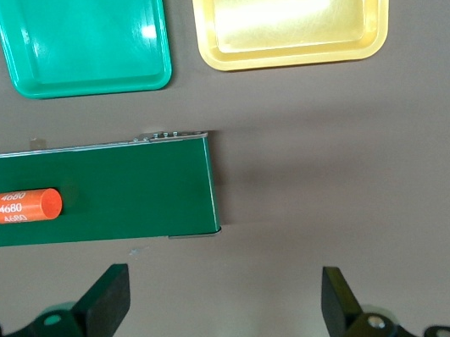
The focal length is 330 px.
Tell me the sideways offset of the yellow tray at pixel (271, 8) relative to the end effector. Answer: Looks like 45 millimetres right.
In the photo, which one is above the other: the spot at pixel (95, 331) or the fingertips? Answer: In the photo, the fingertips are above the spot at pixel (95, 331).
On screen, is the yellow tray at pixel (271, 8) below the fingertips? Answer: No.
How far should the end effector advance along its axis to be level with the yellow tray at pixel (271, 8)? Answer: 338 millimetres in the pointing direction.
